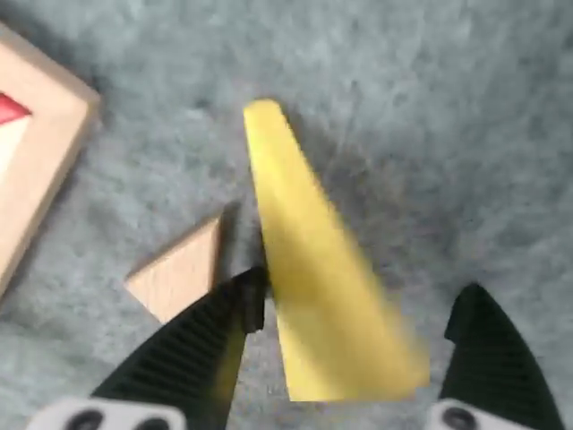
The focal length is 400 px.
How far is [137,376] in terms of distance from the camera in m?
0.082

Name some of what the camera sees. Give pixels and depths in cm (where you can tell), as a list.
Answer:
- yellow triangle (312,279)
- plain wooden triangle (179,272): 11.1 cm

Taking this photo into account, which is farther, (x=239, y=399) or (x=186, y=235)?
(x=239, y=399)

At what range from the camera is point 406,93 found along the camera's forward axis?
92 mm

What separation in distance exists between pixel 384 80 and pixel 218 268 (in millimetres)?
67

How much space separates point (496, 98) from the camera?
0.092 m

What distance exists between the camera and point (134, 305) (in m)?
0.123

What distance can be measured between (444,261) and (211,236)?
0.064 metres

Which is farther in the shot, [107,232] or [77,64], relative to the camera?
[107,232]

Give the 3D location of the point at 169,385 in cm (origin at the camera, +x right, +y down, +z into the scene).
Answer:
(-2.5, 3.4, 8.1)

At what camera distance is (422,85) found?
9.1 cm

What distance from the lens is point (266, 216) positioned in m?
0.098

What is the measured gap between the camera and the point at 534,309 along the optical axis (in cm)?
11.7

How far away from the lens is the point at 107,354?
0.131 metres

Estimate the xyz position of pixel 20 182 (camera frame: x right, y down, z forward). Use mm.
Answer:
(-65, -8, 96)

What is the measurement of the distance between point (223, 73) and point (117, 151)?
0.034 metres

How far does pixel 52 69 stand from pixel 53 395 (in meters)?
0.113

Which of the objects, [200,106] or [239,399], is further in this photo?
[239,399]
